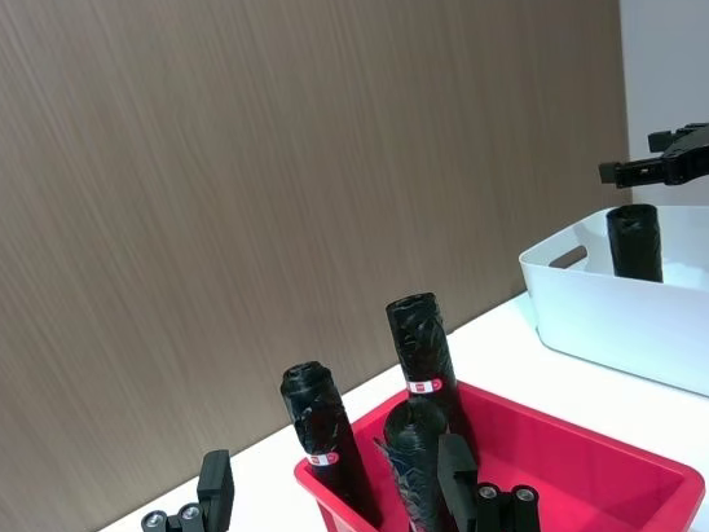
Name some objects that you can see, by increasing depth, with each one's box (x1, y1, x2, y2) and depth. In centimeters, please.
1. black plastic bag roll: [281, 361, 382, 527], 38.4 cm
2. black plastic bag roll: [386, 293, 477, 460], 43.2 cm
3. black plastic bag roll: [607, 205, 662, 282], 48.7 cm

